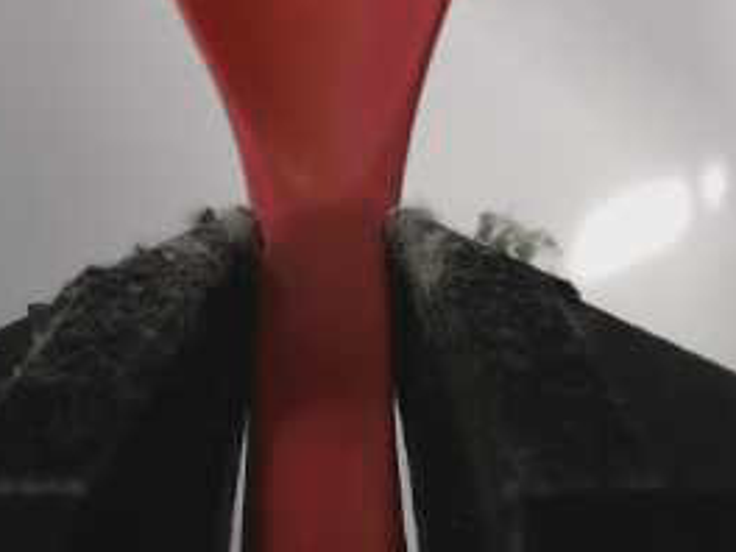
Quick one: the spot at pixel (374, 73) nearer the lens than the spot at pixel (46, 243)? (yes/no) yes
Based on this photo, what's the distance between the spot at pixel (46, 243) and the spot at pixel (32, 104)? roughly 0.7 in
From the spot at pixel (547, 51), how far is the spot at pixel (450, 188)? roughly 0.9 in
